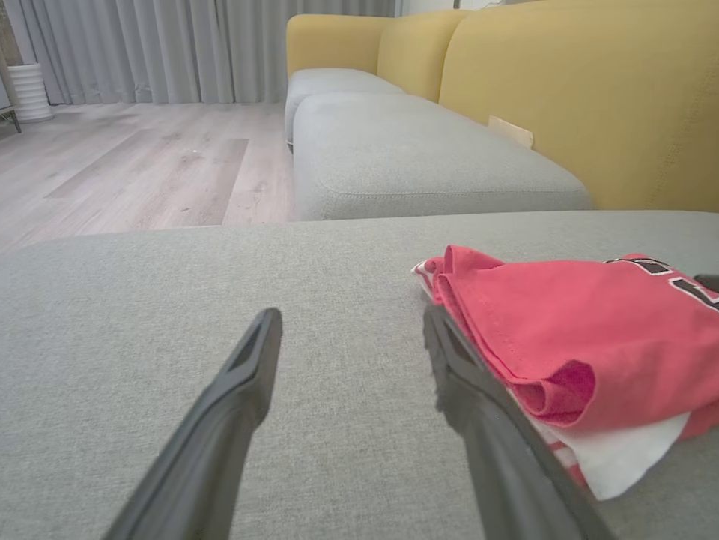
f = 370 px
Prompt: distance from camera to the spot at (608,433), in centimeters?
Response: 16.9 cm.

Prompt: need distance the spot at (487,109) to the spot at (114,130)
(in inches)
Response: 92.9 in.

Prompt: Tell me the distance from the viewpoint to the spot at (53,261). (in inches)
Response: 13.6 in.

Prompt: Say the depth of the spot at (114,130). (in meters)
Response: 2.349 m.

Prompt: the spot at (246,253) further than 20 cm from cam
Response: Yes.

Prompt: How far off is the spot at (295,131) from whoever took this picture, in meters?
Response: 1.293 m.

